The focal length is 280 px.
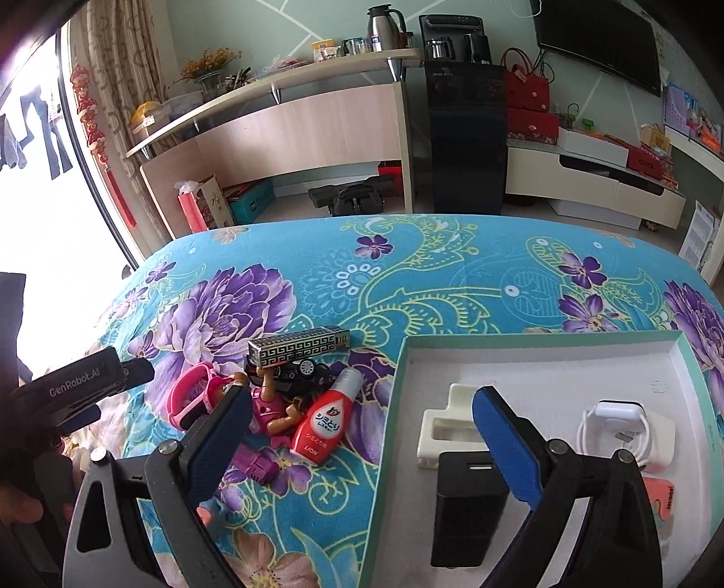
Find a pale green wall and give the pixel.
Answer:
(281, 27)

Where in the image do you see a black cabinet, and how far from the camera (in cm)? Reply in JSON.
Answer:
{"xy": [466, 135], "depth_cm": 89.8}

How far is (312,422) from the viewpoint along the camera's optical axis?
16.6 cm

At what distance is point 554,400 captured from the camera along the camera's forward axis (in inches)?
6.21

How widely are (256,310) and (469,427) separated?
0.750ft

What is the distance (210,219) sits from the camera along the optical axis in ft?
3.940

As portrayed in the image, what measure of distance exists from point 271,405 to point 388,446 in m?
0.083

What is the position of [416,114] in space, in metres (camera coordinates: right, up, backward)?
(0.271, 0.956, -1.083)

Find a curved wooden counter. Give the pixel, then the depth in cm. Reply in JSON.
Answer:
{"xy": [289, 118], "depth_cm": 110.0}

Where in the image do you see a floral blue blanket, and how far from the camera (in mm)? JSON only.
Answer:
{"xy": [452, 281], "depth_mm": 255}

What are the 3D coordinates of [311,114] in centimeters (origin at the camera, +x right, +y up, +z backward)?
(-23.5, 94.8, -107.9)

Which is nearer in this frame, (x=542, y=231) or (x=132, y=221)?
(x=542, y=231)

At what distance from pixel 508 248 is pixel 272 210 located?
1.518m

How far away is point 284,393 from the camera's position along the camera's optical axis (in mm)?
184

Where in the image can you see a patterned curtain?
[113,68]

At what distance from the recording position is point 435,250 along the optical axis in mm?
288

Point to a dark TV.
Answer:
[597, 40]

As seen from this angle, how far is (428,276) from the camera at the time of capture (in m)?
0.265

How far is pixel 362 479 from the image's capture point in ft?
0.501

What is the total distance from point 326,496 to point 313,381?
79 millimetres

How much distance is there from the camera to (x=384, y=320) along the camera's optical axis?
0.789ft

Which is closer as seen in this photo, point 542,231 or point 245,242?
point 542,231

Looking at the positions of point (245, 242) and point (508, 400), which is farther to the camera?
point (245, 242)
